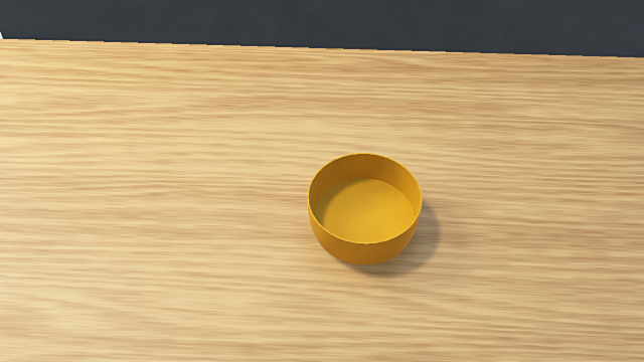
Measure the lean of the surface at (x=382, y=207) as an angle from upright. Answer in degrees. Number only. 90
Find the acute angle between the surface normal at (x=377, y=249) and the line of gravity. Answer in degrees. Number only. 88
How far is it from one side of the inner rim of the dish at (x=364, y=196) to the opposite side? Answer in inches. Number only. 4.7
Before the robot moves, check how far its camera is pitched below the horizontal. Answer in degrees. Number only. 51
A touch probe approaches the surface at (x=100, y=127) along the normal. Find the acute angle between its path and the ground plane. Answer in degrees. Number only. 90
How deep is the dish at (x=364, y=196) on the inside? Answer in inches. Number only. 1.6
